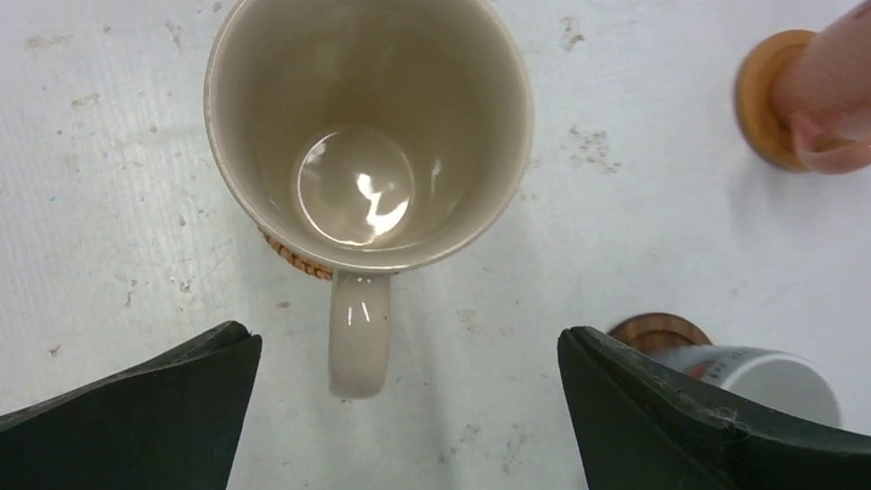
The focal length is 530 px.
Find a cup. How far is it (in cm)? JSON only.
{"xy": [407, 75], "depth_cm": 19.7}
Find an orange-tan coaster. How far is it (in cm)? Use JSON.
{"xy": [769, 136], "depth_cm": 32.7}
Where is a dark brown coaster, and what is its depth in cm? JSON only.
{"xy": [657, 331], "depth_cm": 31.2}
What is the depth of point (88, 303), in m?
0.268
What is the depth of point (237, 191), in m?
0.134
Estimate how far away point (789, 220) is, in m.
0.335
